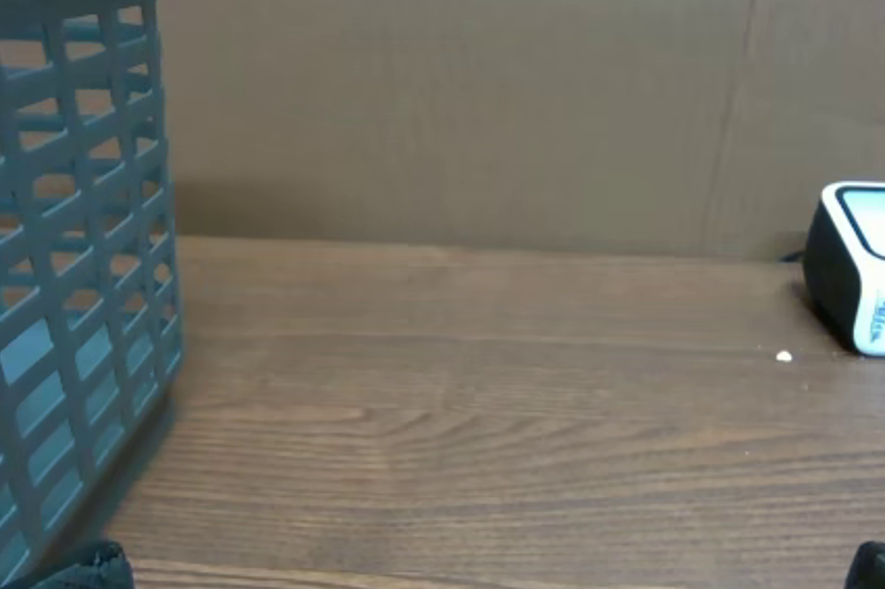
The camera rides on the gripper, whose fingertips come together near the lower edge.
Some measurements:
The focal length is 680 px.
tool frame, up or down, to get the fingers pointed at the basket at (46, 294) down
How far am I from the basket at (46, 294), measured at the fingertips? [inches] 9.0
